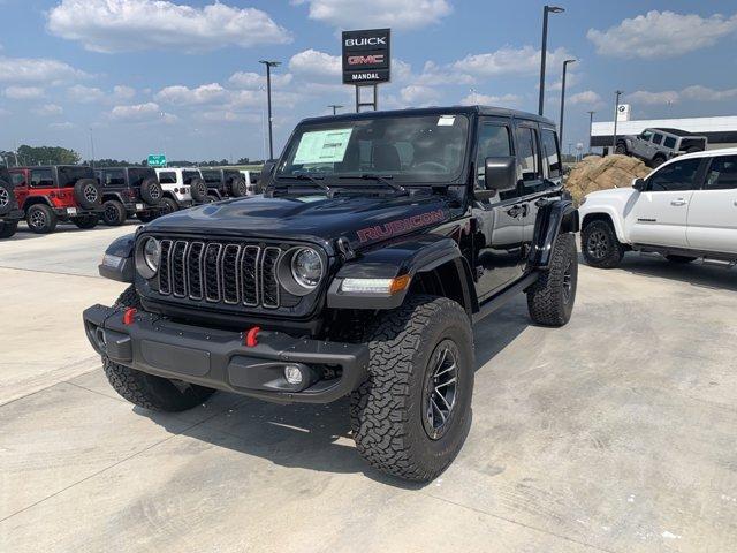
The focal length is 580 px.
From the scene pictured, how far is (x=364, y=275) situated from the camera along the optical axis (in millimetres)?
2555

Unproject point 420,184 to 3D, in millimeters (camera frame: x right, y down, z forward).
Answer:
(335, -585, 3727)

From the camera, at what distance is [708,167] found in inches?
289

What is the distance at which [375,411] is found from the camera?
264cm

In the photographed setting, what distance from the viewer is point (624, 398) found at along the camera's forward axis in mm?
3961

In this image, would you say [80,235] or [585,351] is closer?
[585,351]

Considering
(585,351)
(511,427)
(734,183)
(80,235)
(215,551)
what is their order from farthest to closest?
(80,235) > (734,183) > (585,351) > (511,427) > (215,551)

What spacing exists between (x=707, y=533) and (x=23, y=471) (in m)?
3.35

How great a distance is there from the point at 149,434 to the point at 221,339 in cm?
126

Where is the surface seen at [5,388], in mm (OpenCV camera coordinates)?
(-2643, 817, 4246)

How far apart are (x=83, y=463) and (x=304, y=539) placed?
1.46 meters

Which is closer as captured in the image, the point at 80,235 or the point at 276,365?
the point at 276,365

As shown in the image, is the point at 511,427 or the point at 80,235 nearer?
the point at 511,427

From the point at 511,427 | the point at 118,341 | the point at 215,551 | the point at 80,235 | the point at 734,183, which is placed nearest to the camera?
the point at 215,551

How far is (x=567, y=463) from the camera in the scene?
10.2 ft

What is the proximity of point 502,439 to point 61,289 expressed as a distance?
6.48 m

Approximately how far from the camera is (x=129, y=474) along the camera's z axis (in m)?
3.07

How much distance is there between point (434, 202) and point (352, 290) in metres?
1.18

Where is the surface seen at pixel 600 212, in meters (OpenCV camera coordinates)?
(3.46, -0.95, 8.70)

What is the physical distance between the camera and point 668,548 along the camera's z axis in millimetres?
2408

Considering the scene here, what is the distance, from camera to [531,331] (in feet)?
18.1

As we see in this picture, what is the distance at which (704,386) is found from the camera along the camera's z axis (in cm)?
418

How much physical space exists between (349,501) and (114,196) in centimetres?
1661
